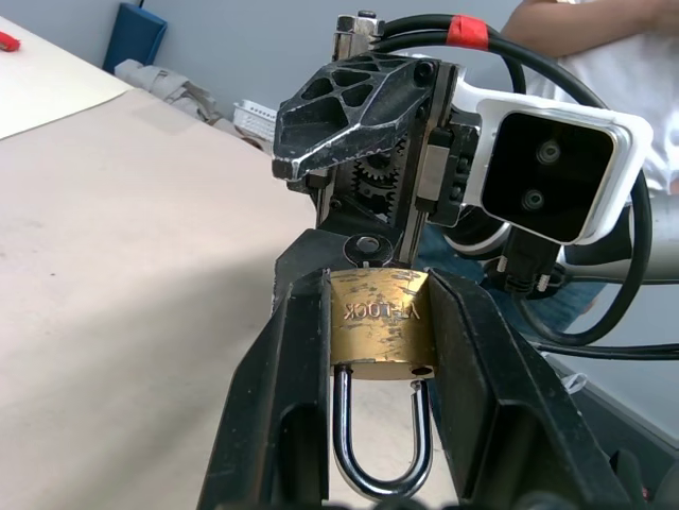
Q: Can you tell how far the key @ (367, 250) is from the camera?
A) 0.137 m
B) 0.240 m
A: A
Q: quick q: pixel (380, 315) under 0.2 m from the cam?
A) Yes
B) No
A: A
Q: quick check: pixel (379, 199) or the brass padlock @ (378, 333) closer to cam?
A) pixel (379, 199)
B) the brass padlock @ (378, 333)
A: B
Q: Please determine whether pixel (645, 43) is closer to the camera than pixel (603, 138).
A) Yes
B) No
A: B
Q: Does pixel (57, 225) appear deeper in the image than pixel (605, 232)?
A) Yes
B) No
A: A
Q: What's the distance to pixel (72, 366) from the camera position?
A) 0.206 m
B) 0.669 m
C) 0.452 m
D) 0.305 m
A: A
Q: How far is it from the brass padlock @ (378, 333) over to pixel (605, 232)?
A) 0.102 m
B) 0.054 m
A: A
